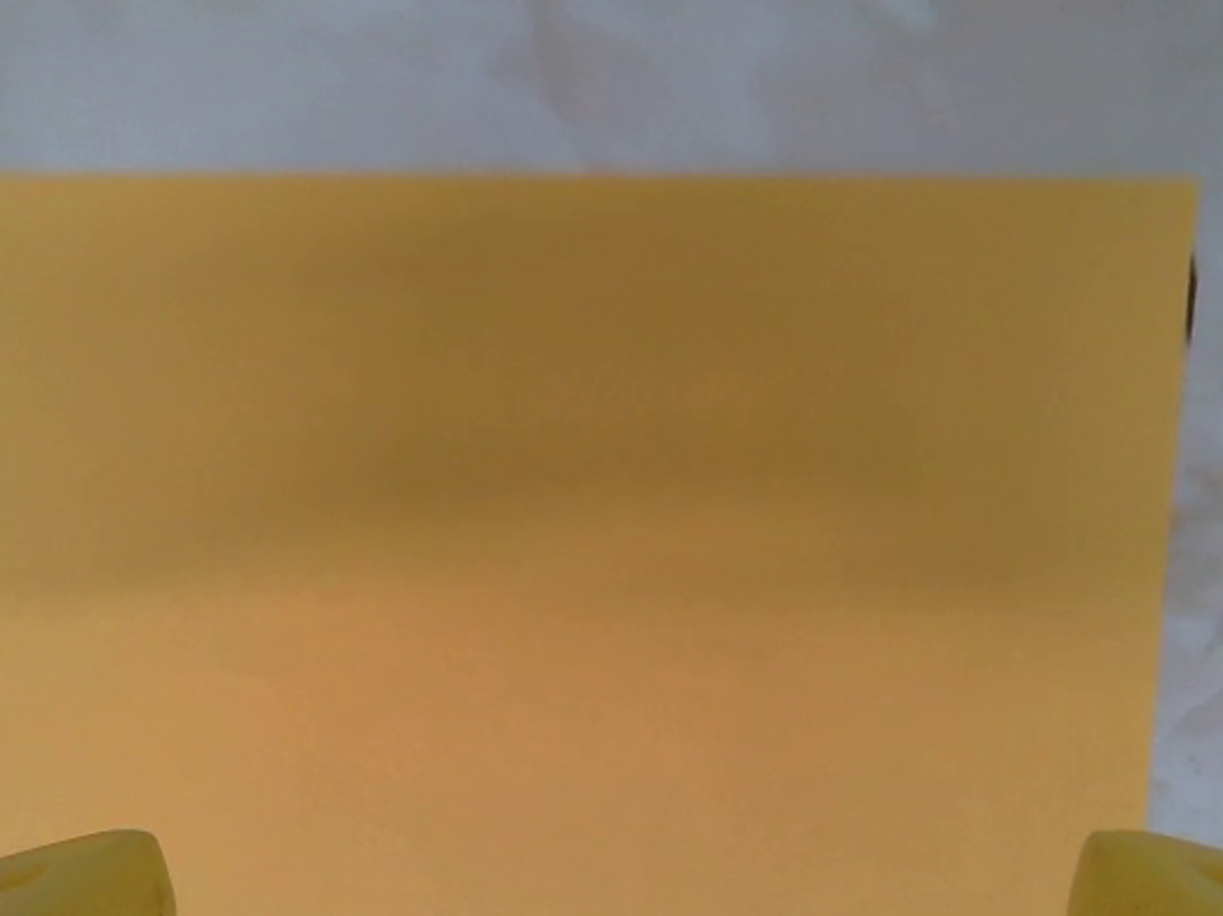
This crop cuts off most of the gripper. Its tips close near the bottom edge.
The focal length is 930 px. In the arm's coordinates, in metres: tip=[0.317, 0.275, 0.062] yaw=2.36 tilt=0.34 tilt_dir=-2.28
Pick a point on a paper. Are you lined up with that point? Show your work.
Paper: pixel (595, 604)
Going straight down, the gripper lands at: (629, 715)
Offset right in the image: about -0.005 m
Offset up in the image: about 0.018 m
Image right, in the arm's axes = (cos(yaw), sin(yaw)) = (cos(2.36), sin(2.36)) = (-0.710, 0.704)
Image up, in the arm's axes = (-sin(yaw), cos(yaw)) = (-0.704, -0.710)
Move = offset right * image right + offset up * image up = -0.005 * (-0.710, 0.704) + 0.018 * (-0.704, -0.710) = (-0.009, -0.016) m
Goal = tip + move = (0.317, 0.275) + (-0.009, -0.016) = (0.308, 0.259) m
Distance to move = sqrt((-0.009)^2 + (-0.016)^2) = 0.018 m
Lined up (within 0.02 m)? 0.018 < 0.02, so yes
